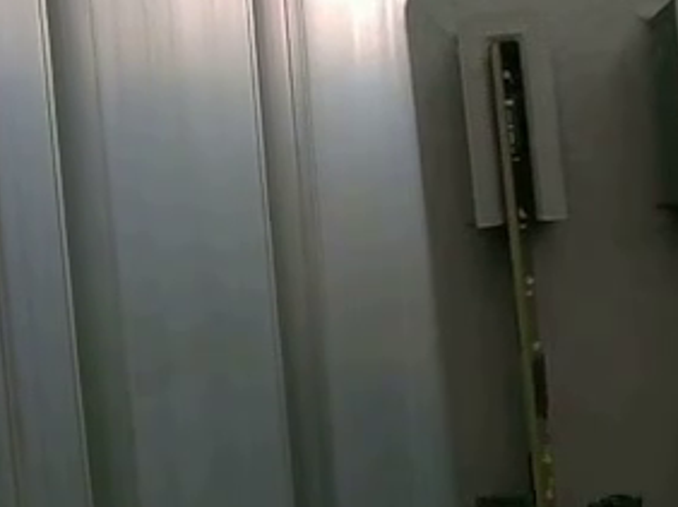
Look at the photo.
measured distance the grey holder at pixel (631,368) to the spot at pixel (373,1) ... 3.4 inches
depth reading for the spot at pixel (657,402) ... 6.8 inches
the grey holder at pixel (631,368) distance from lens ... 6.8 inches
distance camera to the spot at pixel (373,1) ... 7.3 inches
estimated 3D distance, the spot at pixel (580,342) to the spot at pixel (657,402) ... 0.7 inches
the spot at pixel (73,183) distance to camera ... 7.7 inches
